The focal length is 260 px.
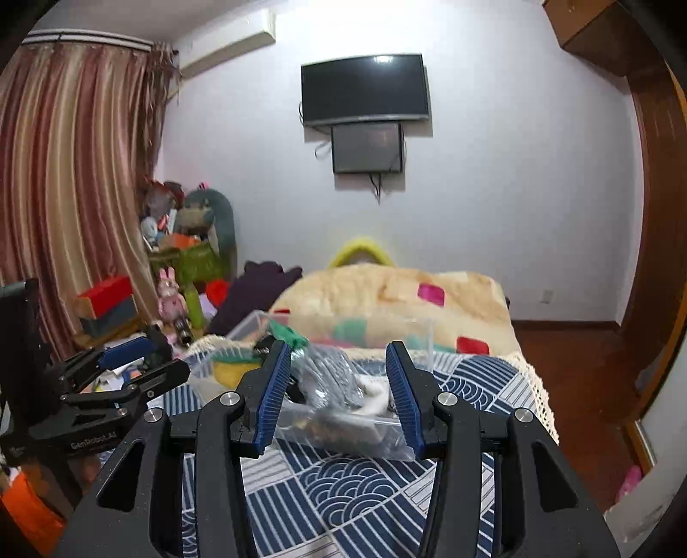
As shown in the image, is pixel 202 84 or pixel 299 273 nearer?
pixel 299 273

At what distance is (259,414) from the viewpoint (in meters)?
0.074

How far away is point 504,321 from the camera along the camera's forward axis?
661 mm

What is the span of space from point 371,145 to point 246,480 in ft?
4.872

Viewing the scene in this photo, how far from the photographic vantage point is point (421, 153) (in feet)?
4.297

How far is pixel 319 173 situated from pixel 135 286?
4.787 ft

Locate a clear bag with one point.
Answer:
[338, 386]

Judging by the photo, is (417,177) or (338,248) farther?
(338,248)

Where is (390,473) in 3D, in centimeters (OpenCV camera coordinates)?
(5.1, 17.6, 19.8)

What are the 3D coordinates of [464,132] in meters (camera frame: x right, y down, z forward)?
(0.727, -0.859, 1.191)

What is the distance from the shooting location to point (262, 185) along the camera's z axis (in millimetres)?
1620

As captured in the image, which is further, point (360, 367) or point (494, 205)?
point (494, 205)

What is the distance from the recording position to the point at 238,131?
4.960 ft

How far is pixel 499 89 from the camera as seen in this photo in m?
1.010

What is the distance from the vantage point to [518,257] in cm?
135.5

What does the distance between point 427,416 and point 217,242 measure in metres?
1.767

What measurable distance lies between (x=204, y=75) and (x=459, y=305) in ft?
7.457

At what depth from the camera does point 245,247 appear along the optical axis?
181.8 cm
